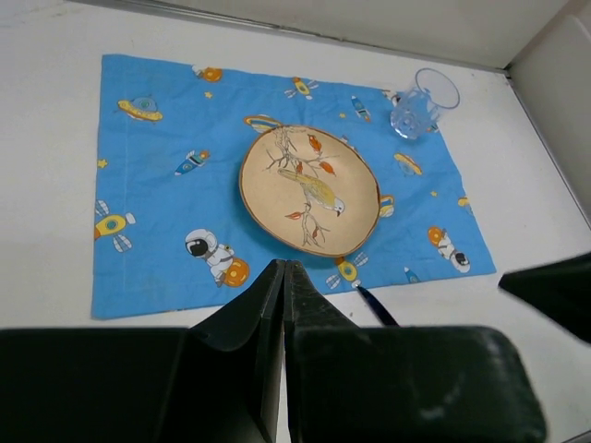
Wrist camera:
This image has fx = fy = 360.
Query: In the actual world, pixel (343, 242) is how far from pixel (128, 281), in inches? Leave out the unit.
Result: 10.1
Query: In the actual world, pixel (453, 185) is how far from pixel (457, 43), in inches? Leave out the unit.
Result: 15.3
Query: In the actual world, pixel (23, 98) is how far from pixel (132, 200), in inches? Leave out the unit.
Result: 7.1
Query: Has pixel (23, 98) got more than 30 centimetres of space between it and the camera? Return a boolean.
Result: true
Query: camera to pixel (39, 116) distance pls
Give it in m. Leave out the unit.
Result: 0.417
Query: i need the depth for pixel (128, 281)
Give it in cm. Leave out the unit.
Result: 37.5
